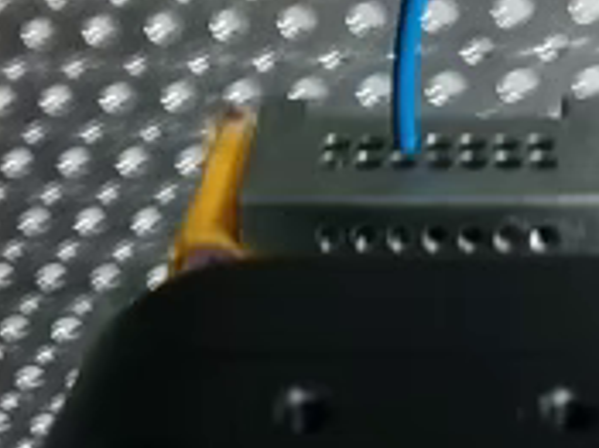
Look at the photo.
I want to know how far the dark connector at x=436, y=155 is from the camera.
127 mm
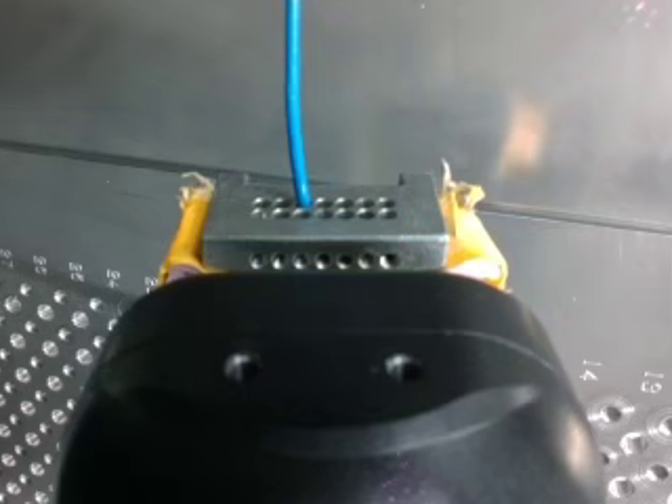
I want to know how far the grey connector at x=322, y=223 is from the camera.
124 mm
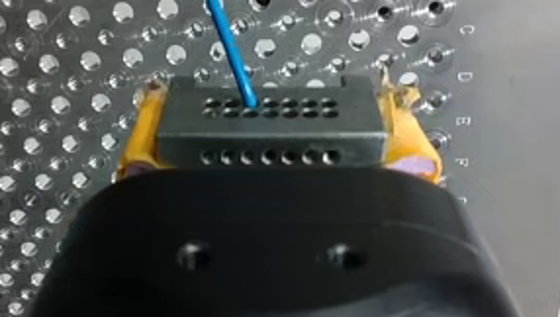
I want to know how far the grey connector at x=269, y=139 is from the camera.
119 mm
